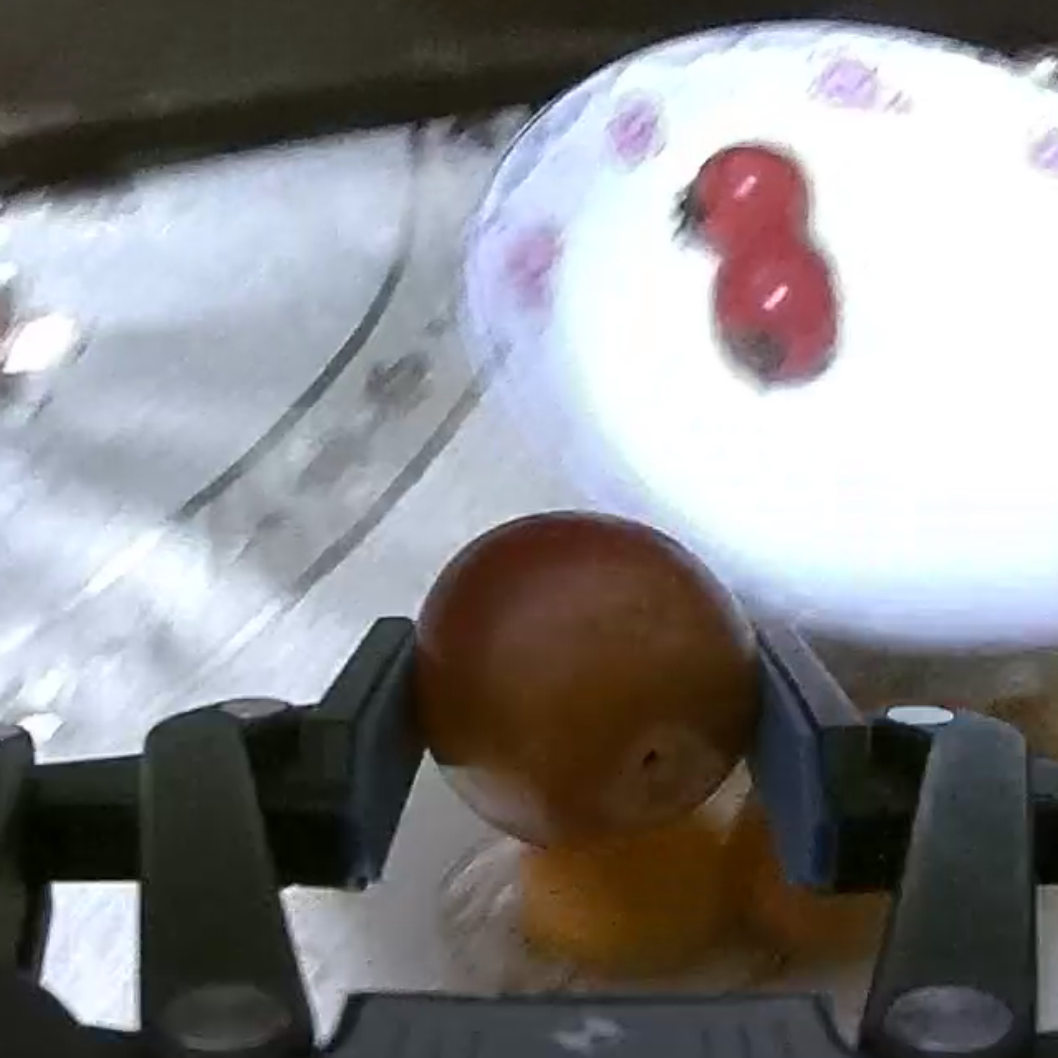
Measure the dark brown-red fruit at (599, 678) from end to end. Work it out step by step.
Real size ≈ 3.7 cm
Edges: (416, 678), (757, 678)
Size in the image = 757 − 416 = 341 px
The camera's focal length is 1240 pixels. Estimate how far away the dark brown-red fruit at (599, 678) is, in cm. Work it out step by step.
Distance = focal length × real size ÷ size in the image = 1240 × 3.7 ÷ 341 = 13.5 cm
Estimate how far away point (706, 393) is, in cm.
26.2
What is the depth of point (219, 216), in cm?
29.3
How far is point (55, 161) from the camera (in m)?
0.29
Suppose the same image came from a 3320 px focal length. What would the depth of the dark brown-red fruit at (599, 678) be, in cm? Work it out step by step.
Distance = focal length × real size ÷ size in the image = 3320 × 3.7 ÷ 341 = 36.0 cm
